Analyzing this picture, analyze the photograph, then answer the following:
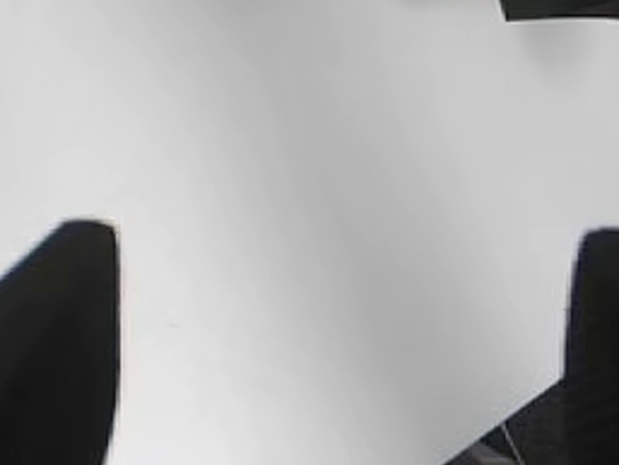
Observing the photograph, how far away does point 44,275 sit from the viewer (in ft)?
0.339

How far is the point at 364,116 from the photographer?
38.4 cm

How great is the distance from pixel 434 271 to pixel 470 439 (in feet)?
0.180

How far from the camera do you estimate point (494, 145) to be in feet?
1.310

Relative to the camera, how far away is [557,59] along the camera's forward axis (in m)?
0.408

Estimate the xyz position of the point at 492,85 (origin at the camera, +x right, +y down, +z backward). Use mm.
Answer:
(62, -50, -399)

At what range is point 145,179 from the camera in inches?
14.20

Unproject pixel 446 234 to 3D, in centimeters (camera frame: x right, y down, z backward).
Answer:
(4.5, 0.1, -39.3)

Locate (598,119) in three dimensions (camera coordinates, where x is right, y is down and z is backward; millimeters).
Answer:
(101, -39, -412)

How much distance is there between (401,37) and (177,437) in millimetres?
144

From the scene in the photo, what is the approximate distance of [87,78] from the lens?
35.4cm

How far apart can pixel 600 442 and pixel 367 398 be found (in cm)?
27.4

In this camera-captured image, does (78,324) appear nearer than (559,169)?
Yes

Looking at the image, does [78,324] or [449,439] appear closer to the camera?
[78,324]

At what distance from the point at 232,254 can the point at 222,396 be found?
4.2 centimetres

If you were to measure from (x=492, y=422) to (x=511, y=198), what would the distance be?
73 millimetres

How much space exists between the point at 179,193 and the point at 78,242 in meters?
0.255

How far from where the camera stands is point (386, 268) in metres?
0.387

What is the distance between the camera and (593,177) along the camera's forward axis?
0.412m

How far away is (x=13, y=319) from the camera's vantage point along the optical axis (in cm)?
9.6
